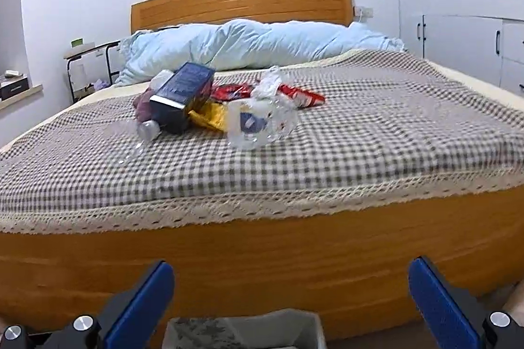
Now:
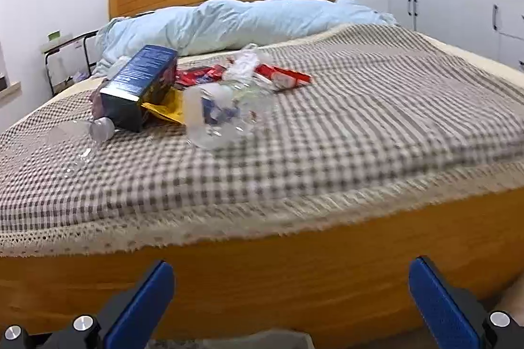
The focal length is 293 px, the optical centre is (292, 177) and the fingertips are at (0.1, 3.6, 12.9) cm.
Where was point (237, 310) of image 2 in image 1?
[257, 287]
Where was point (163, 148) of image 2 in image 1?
[206, 147]
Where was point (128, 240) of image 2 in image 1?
[175, 218]
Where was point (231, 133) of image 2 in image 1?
[264, 138]
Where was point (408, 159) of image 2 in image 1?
[400, 163]
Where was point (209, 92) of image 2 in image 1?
[250, 106]
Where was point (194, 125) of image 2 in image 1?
[233, 131]
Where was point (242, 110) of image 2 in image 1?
[273, 122]
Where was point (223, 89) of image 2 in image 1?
[260, 104]
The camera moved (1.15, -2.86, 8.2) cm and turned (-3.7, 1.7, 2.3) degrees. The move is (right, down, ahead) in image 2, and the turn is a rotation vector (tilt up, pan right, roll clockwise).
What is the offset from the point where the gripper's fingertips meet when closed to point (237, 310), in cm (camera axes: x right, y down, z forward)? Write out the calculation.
Match in image 1: (257, 287)
Lens distortion: too large to triangulate
Depth ≈ 33.6 cm
Right of the camera ≈ -6.9 cm
Down from the camera ≈ 16.7 cm
Offset = (right, down, depth) - fingertips = (-6.9, 16.7, 33.6) - (0.1, 3.6, 12.9) = (-7.0, 13.1, 20.7) cm
Between the fingers? no
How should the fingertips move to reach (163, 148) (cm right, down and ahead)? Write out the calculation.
Match in image 1: (206, 147)
Lens distortion: too large to triangulate
Depth ≈ 30.0 cm
Right of the camera ≈ -14.2 cm
Down from the camera ≈ -3.2 cm
Offset = (right, down, depth) - fingertips = (-14.2, -3.2, 30.0) - (0.1, 3.6, 12.9) = (-14.3, -6.8, 17.1) cm
Between the fingers? no
